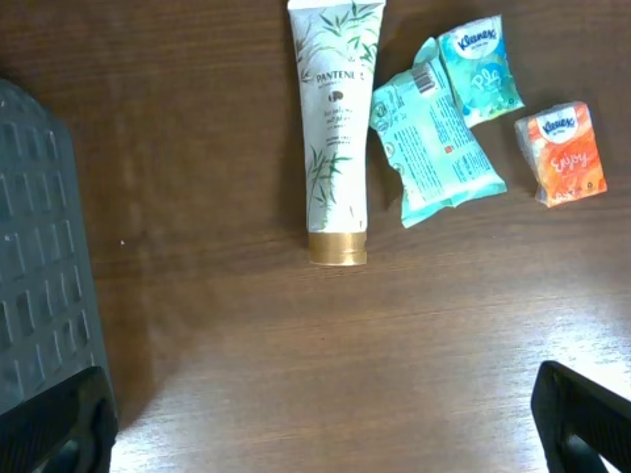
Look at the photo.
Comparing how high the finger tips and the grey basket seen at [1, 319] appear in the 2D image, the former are lower.
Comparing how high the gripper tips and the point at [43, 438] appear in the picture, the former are higher.
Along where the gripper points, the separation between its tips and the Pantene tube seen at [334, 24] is 0.296 m.
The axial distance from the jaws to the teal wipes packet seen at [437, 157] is 0.250 m.
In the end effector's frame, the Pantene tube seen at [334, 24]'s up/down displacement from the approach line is 0.075 m up.
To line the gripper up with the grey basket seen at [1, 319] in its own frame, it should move 0.185 m to the left and 0.077 m down.
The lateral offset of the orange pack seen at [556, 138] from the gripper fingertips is 0.183 m to the right.
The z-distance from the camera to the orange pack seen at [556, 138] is 0.336 m.
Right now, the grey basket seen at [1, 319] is 0.237 m from the gripper tips.
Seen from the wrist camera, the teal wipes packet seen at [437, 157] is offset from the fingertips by 0.085 m to the right.
